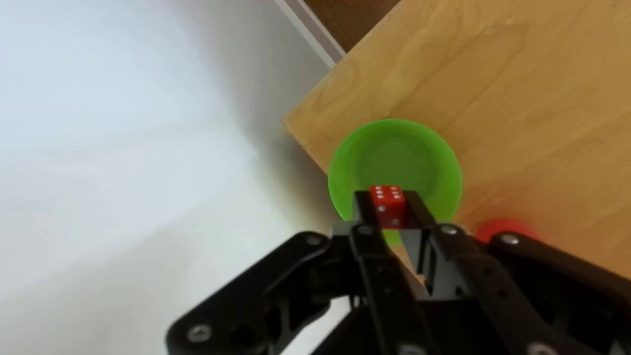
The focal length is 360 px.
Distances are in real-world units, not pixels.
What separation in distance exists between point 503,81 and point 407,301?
0.292 m

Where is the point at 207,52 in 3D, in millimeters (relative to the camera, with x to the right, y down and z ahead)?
(-142, -163, 466)

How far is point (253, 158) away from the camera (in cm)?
41.2

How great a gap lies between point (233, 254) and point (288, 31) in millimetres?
640

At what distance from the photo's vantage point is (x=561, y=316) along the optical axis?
10.6 cm

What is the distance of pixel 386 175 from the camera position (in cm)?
37.1

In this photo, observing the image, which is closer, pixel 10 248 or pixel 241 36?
pixel 10 248

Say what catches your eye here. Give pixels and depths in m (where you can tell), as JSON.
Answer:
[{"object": "bowl", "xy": [397, 158], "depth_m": 0.362}, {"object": "cup", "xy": [505, 228]}, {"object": "die", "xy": [389, 199], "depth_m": 0.156}]

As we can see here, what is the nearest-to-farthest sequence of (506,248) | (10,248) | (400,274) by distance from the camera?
(400,274) → (506,248) → (10,248)

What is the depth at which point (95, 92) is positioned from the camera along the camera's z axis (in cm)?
30.3

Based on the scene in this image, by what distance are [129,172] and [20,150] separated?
0.068m

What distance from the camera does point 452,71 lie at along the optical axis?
0.324 m

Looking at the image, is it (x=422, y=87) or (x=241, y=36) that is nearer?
(x=422, y=87)

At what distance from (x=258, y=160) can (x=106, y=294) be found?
22.1 centimetres

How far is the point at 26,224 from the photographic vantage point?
0.215 metres

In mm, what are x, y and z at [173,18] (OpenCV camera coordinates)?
(-180, -201, 453)

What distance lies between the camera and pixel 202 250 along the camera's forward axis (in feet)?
0.963

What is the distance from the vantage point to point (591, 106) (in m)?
0.302
